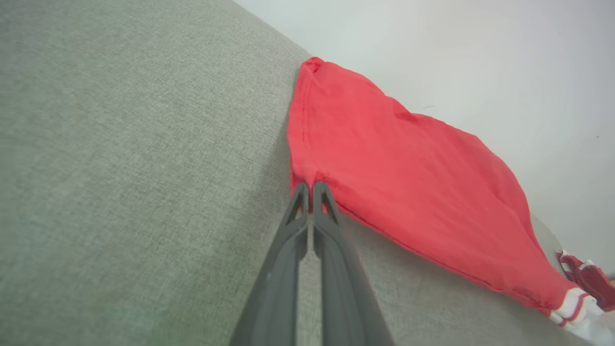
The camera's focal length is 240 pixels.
Camera distance of the spot at [420, 300]? Tell me briefly. The spot at [420, 300] sits about 179mm away.
So how far away from us is the spot at [471, 75] in this picture? Tell me briefly. Somewhere near 475mm.
Where along the depth axis is the spot at [64, 148], counting from the camera? Tell me briefly. It's roughly 115mm from the lens.
Does the spot at [152, 155] fall at a range of less than 56mm from the camera? Write 1 for yes and 0 for no. 0
Compute the depth of the spot at [219, 248] in camera coordinates. Tell me briefly. 129mm.
The spot at [394, 137] — depth? Tell me briefly. Its depth is about 279mm.
